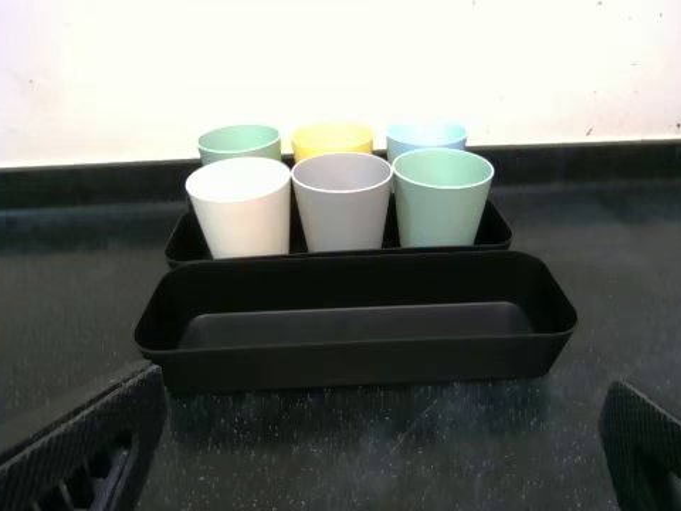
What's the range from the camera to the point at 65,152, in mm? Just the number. 519
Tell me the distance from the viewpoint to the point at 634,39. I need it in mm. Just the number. 477
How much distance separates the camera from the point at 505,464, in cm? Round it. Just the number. 24
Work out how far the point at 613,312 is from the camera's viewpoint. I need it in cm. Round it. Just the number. 34
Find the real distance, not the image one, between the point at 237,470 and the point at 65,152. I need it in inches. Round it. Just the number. 17
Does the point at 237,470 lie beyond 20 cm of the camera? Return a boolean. true
